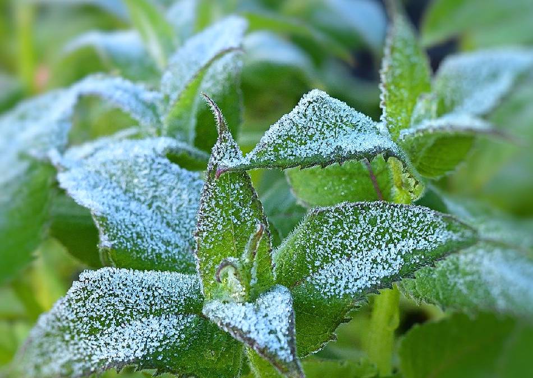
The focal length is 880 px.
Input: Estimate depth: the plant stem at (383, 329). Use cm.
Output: About 23 cm.
